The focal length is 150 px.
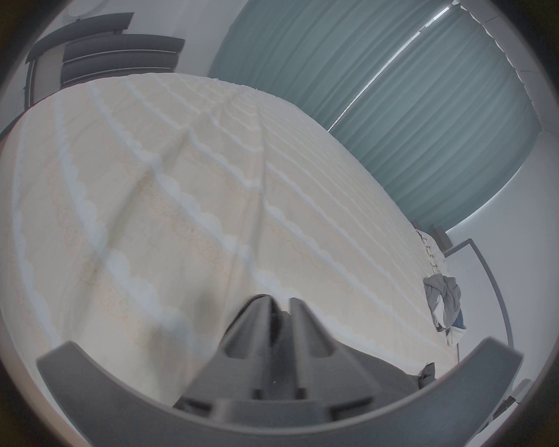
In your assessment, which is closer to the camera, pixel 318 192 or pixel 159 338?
pixel 159 338

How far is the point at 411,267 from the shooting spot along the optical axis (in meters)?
0.413

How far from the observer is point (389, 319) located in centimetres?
19.5

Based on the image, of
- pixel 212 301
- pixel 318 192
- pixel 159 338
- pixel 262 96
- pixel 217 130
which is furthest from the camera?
pixel 262 96

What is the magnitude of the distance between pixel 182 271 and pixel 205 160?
0.132 metres

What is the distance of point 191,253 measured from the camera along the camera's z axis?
106 millimetres

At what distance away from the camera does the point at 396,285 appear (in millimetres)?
269

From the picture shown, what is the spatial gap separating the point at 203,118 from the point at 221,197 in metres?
0.173

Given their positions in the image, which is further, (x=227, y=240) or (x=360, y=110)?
(x=360, y=110)

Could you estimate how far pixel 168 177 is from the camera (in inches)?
4.90

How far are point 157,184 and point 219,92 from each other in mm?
415

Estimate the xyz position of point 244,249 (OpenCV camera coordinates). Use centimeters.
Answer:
(-2.9, 2.3, 12.9)

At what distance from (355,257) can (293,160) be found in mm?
219

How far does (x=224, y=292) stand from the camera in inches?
4.13

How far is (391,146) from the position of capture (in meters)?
1.071

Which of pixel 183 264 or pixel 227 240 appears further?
pixel 227 240

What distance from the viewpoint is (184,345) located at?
0.230ft

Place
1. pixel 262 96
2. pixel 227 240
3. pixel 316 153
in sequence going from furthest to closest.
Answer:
pixel 262 96
pixel 316 153
pixel 227 240

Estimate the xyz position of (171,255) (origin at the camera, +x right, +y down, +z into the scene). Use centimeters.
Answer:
(-7.9, 2.4, 9.7)

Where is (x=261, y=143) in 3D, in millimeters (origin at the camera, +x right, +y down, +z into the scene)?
(-29, -140, 247)

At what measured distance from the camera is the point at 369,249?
0.901 ft

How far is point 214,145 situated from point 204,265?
168 millimetres

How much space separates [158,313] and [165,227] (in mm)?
65
